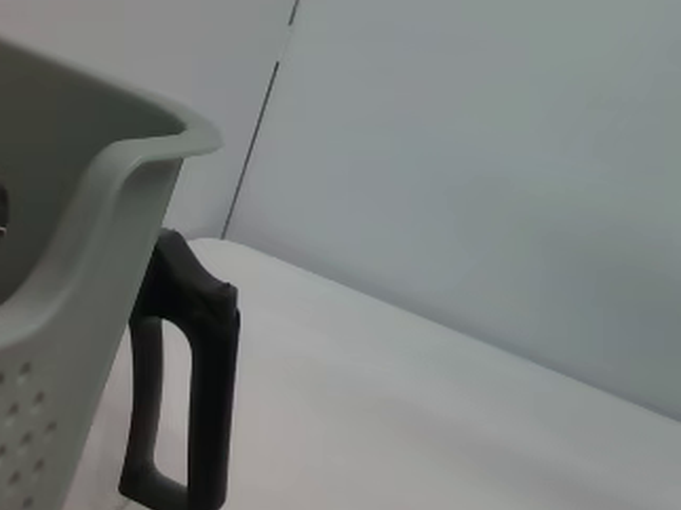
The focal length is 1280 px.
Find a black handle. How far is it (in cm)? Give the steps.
Position in the image: (180, 296)
Edge pixels: (134, 373), (232, 381)
Size in the image = sqrt((232 - 134)^2 + (381 - 373)^2) = 98 px
Real size ≈ 3.8 cm
Depth = focal length * real size / size in the image = 1280 * 3.8 / 98 = 49.6 cm
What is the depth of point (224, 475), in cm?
50.3
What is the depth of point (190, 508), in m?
0.497
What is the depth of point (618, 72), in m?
0.914
